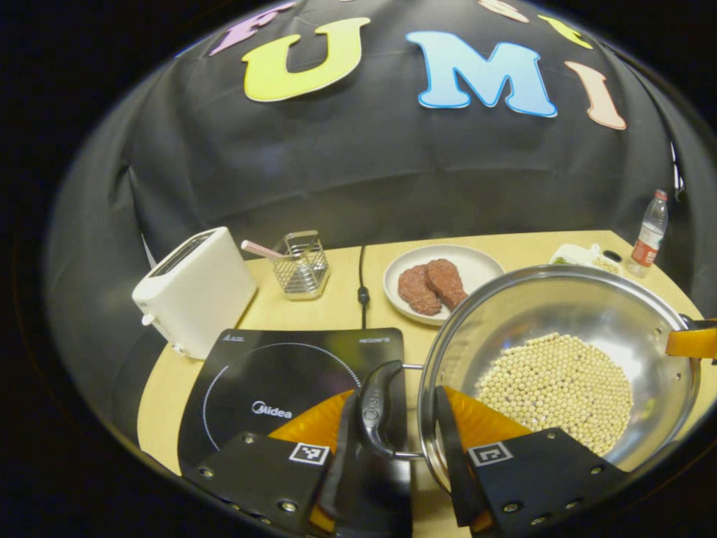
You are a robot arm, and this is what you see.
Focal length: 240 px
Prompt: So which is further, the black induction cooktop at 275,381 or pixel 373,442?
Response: The black induction cooktop at 275,381.

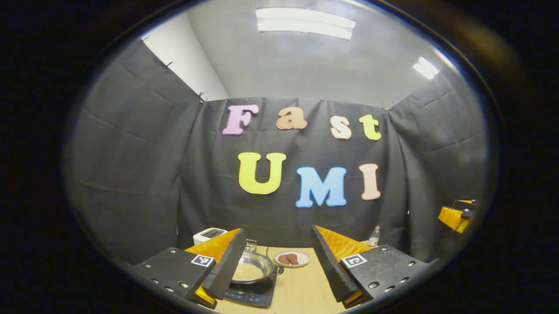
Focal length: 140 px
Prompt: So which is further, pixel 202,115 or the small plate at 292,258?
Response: Pixel 202,115.

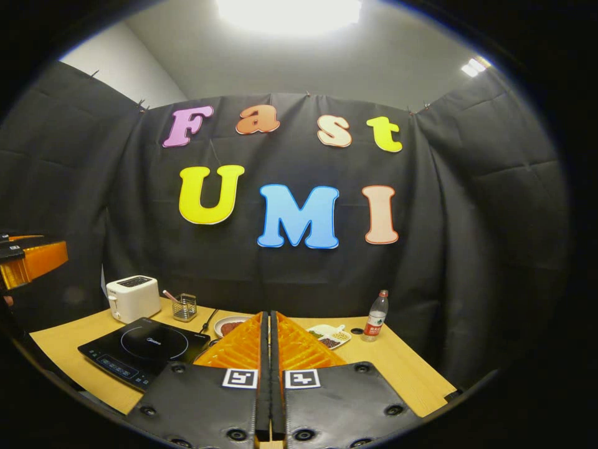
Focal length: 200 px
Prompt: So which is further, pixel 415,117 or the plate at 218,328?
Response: Pixel 415,117.

